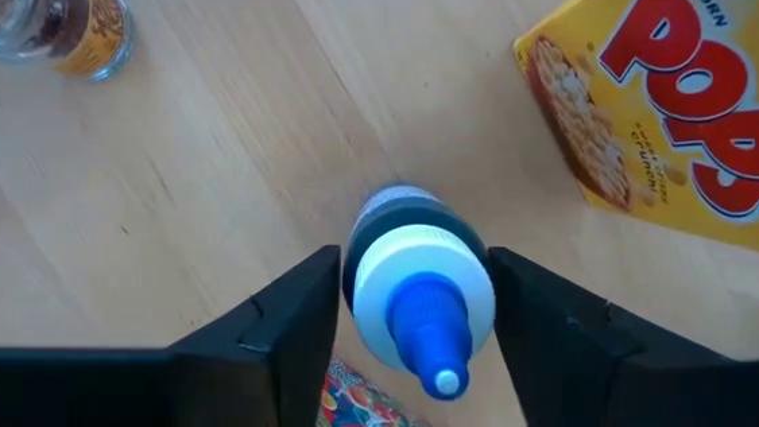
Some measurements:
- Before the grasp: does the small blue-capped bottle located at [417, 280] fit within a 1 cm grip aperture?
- nope
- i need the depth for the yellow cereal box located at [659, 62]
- ~10.0 cm
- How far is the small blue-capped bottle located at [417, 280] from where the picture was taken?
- ~7.8 cm
